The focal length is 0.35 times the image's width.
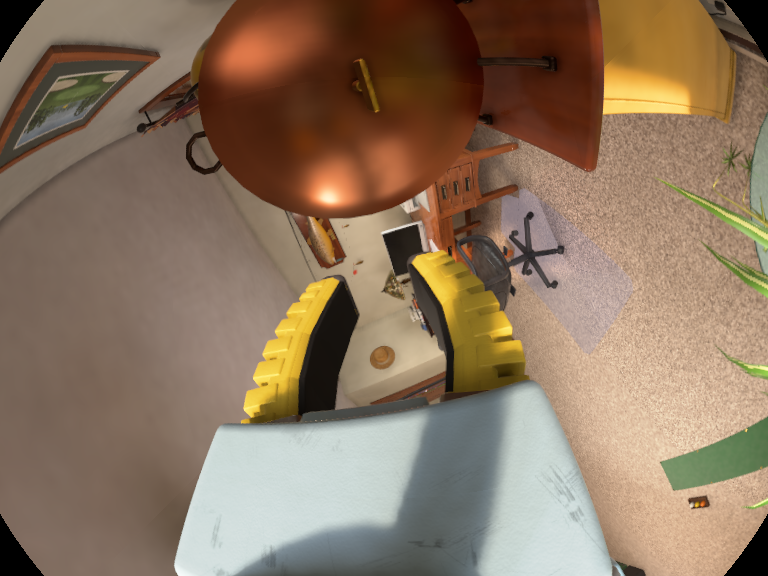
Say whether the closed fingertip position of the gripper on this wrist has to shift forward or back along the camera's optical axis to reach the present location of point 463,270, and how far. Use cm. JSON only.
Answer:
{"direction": "back", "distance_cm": 3.4}

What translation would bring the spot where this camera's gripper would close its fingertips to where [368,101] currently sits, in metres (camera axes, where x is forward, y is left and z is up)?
(-0.004, 0.008, 0.116)

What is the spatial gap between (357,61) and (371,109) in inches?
1.29

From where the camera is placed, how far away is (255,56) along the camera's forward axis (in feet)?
0.365

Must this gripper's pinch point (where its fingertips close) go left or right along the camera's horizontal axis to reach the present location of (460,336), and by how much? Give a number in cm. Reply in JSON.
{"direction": "right", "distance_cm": 2.4}

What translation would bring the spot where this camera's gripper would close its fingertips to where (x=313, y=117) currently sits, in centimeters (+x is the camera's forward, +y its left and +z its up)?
(1.4, 4.7, 11.9)

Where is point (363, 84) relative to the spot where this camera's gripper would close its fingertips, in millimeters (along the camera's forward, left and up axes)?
(-13, 11, 123)

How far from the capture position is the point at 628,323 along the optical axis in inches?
47.39

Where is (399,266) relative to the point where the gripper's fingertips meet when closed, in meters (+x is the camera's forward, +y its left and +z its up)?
(2.392, -0.148, 0.206)

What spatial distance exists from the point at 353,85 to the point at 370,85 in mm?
28

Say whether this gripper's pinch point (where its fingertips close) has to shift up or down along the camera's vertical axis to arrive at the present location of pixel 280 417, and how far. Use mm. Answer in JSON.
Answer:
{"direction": "down", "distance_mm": 35}

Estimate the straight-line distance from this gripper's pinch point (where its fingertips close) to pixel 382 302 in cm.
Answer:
342.4

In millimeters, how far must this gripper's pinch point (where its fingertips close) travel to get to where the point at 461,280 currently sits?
51

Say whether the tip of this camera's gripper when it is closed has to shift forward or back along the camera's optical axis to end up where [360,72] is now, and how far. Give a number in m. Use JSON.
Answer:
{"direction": "back", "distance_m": 0.020}

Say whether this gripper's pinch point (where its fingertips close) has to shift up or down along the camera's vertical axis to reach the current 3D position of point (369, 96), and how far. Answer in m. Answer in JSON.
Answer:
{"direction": "up", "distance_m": 0.114}

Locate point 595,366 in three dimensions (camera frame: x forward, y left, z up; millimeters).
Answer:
(1650, -1726, -640)

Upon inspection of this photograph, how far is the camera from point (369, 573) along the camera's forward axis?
0.075 ft

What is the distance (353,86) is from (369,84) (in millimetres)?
28

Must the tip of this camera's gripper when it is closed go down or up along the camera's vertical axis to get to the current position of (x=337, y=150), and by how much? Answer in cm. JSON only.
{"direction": "up", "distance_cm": 10.2}

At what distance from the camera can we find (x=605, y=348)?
58.57 inches
